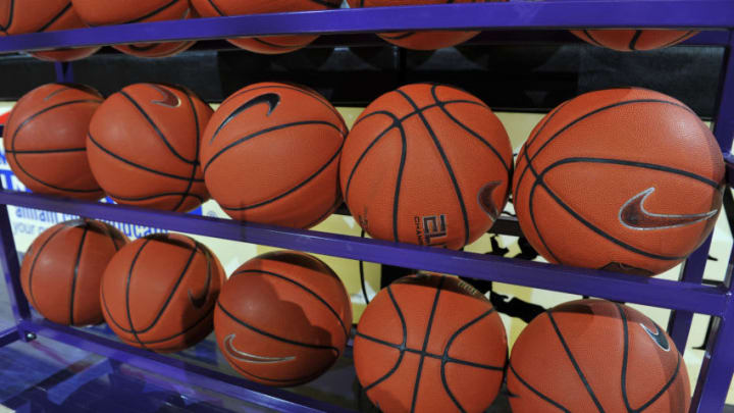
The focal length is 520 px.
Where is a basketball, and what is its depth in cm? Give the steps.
Position in the image: (619, 182)
Edges: (513, 194), (723, 169)
Apparent span = √((723 - 513)² + (194 - 169)²) = 211 px
Physical span ≈ 24.0 cm
Depth = focal length × physical span / apparent span = 520 × 24.0 / 211 = 59.1 cm
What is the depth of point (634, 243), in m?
0.58
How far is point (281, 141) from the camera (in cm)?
71.4
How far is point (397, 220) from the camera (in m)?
0.68
